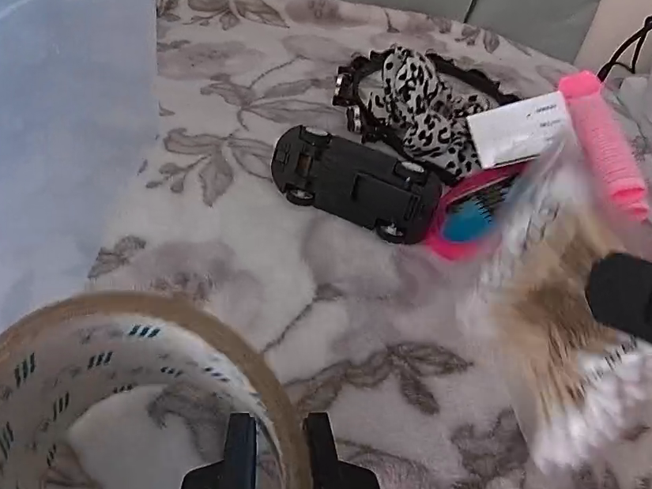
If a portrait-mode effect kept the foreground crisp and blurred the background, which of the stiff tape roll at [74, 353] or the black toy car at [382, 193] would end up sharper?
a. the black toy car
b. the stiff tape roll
b.
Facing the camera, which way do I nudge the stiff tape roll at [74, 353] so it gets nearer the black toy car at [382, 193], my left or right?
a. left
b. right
a.
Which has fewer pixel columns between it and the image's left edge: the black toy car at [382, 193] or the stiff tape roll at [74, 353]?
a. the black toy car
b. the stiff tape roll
b.
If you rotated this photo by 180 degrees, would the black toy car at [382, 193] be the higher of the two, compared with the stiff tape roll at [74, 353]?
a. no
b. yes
a.
